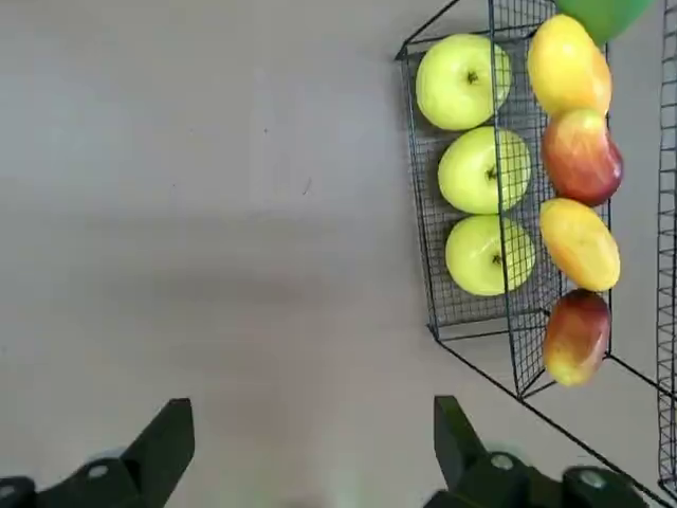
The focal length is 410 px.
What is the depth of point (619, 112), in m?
0.557
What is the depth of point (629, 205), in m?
0.581
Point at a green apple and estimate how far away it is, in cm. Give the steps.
Pixel: (476, 261)
Endpoints: (445, 256), (534, 256)
Size in pixels = 534 - 445 = 89 px
Actual size ≈ 11.0 cm
Distance = focal length · actual size / size in pixels = 410 · 11.0 / 89 = 50.7 cm
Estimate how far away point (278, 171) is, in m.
0.573
